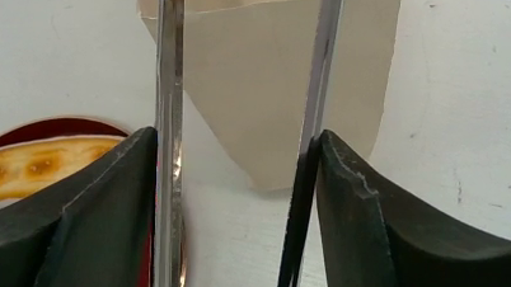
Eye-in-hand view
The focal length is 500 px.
With the gripper as reference, the plate near (71, 125) sits to the left.
Along where the gripper points, the separation between its tips and the plate near (71, 125) is 22.2 cm.
